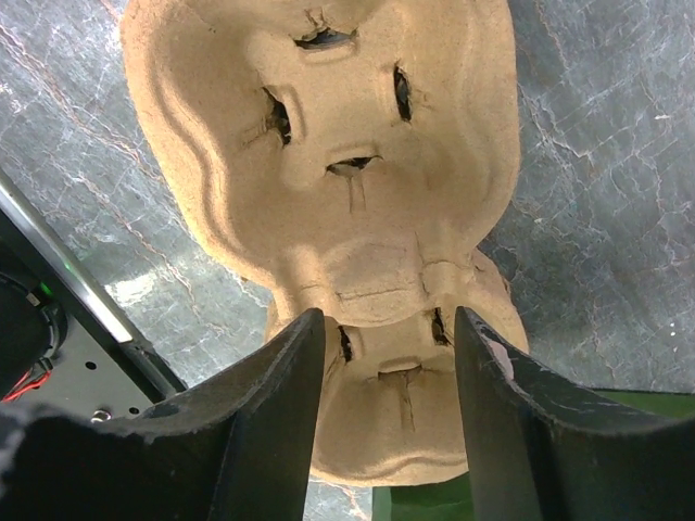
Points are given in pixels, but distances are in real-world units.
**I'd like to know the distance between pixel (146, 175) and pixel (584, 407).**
219 mm

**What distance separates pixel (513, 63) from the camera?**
126 mm

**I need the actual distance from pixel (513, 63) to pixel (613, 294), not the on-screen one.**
180 mm

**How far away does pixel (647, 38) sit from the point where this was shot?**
187 mm

